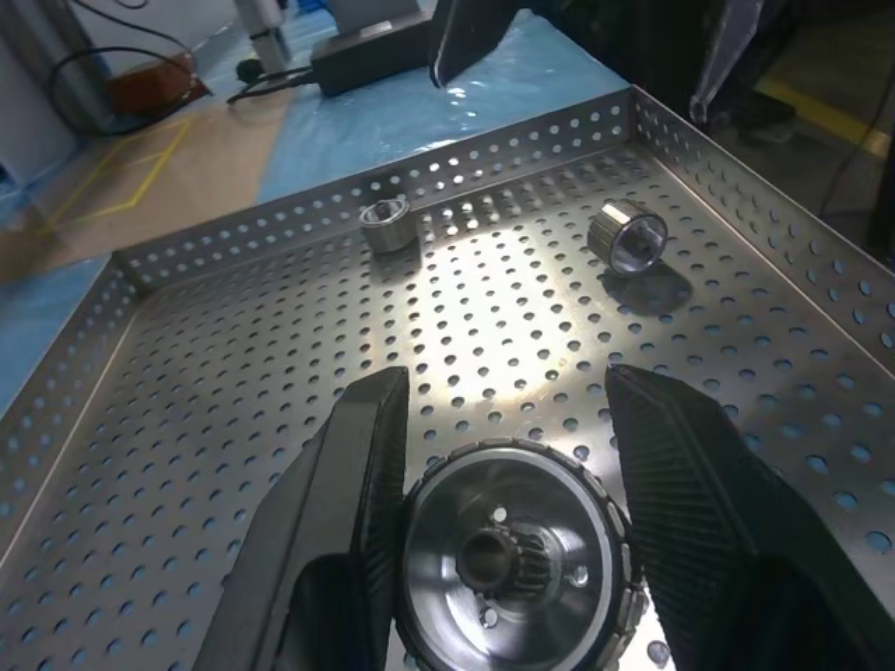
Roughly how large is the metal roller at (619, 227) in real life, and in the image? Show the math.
Actual size ≈ 3.9 cm
Edge pixels: (600, 208), (655, 263)
Apparent size = √((655 − 600)² + (263 − 208)²) = 78 px
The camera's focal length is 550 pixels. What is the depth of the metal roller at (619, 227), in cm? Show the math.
Distance = focal length × actual size ÷ apparent size = 550 × 3.9 ÷ 78 = 27.5 cm
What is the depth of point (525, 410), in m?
0.238
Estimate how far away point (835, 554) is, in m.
0.060
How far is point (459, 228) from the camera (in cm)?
36.3
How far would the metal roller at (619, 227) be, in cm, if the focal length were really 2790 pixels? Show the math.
Distance = focal length × actual size ÷ apparent size = 2790 × 3.9 ÷ 78 = 139.5 cm
